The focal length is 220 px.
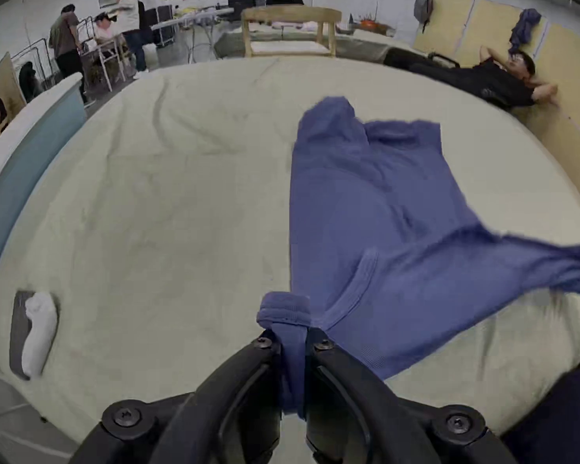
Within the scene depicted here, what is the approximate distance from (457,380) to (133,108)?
858 mm

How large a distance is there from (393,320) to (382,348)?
28mm

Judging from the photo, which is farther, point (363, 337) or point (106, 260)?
point (106, 260)

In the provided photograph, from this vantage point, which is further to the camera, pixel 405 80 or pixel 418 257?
pixel 405 80

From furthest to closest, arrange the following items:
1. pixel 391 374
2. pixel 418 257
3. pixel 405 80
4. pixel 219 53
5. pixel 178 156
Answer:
pixel 219 53 > pixel 405 80 > pixel 178 156 > pixel 418 257 > pixel 391 374

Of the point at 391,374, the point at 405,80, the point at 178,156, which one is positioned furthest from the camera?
the point at 405,80

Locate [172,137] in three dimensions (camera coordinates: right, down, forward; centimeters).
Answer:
(-22.5, -17.9, 36.7)

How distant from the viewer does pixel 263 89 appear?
49.2cm

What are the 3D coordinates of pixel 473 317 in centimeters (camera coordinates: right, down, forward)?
(21.1, 10.0, 18.9)

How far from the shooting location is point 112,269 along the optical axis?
22.2 cm

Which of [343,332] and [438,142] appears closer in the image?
[343,332]

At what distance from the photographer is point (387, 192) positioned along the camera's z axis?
0.290 m

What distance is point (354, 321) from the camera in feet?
0.567

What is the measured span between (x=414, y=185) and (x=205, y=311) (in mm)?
307

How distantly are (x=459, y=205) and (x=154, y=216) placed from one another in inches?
17.41

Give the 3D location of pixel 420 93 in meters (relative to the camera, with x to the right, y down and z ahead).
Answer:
(0.438, -0.473, 0.580)

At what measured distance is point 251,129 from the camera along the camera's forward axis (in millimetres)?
375

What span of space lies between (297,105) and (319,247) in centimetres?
35.4

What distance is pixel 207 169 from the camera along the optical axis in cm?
31.4

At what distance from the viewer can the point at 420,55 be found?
98.4cm

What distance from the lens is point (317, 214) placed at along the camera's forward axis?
0.268 m

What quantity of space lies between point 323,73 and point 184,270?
0.688 m

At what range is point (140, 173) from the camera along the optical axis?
0.312m
